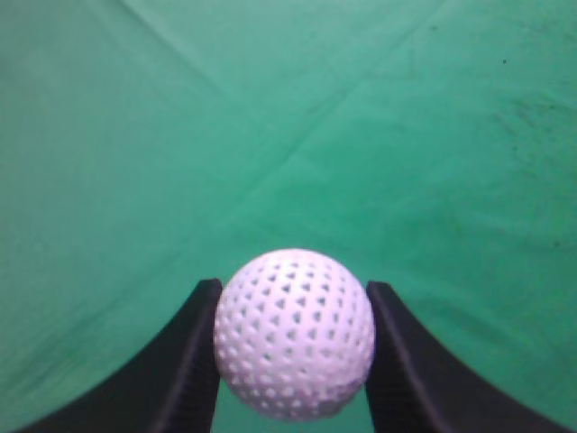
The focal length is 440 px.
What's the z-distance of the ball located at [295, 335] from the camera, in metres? 0.091 m
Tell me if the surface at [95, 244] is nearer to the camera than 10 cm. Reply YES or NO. NO
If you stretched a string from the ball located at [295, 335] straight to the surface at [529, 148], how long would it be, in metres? 0.264 m
